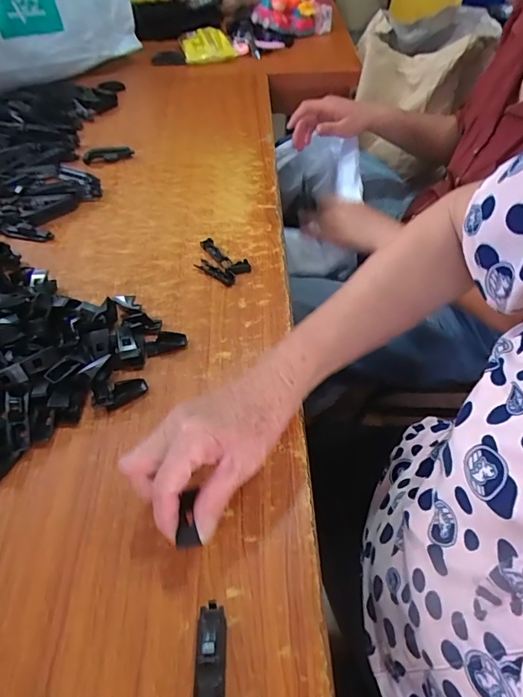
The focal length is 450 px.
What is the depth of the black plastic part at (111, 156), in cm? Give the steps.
Endpoints: (82, 157), (134, 153)
Physical span: about 7.9 cm
Span in pixels = sqrt((134 - 82)^2 + (157 - 153)^2) = 52 px
Depth = focal length * physical span / span in pixels = 450 * 7.9 / 52 = 68.4 cm
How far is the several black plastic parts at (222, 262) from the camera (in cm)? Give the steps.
Endpoints: (199, 243), (250, 272)
Physical span: about 7.0 cm
Span in pixels = sqrt((250 - 199)^2 + (272 - 243)^2) = 59 px
Depth = focal length * physical span / span in pixels = 450 * 7.0 / 59 = 53.4 cm
